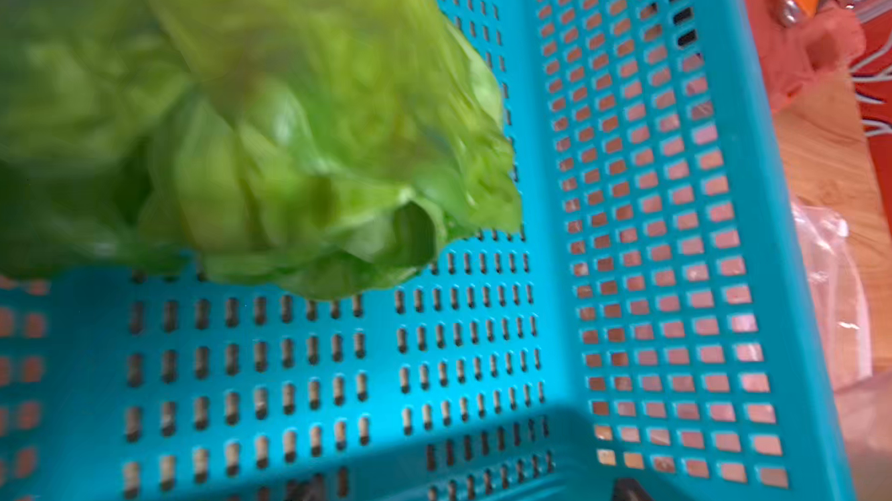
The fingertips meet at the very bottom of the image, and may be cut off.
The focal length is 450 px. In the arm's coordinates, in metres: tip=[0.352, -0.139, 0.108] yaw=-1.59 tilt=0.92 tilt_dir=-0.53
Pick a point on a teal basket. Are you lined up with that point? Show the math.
Teal basket: pixel (67, 435)
Going straight down, the gripper lands at: (337, 455)
Error right in the picture ≈ -0.078 m
Error up in the picture ≈ 0.010 m
Picture right, in the arm's axes = (cos(yaw), sin(yaw)) = (cos(-1.59), sin(-1.59)) = (-0.019, -1.000)
Picture up, in the arm's axes = (-sin(yaw), cos(yaw)) = (1.000, -0.019)
Move = error right × picture right + error up × picture up = -0.078 × (-0.019, -1.000) + 0.010 × (1.000, -0.019) = (0.011, 0.078) m
Target = tip + move = (0.352, -0.139) + (0.011, 0.078) = (0.363, -0.061) m
Distance to move = √(0.011² + 0.078²) = 0.079 m
Lined up (within 0.02 m)? 0.079 ≥ 0.02, so no
